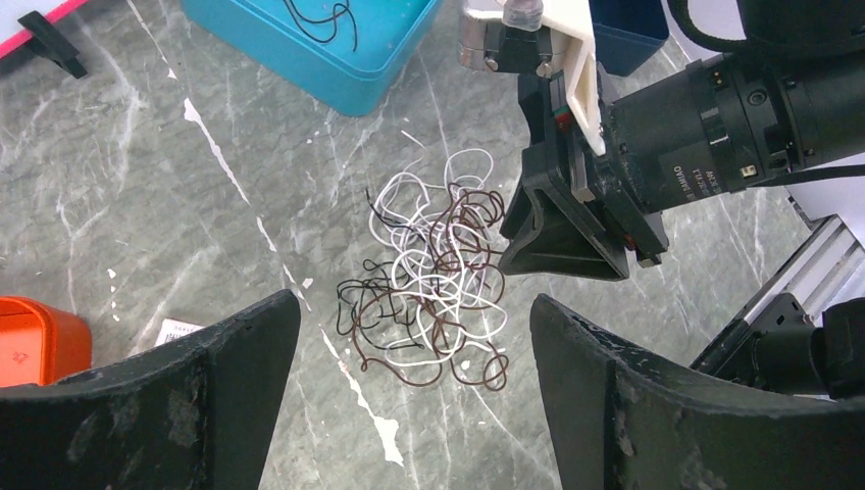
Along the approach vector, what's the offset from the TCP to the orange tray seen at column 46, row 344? 0.8 inches.
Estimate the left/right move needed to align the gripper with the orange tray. 7.6 inches to the left.
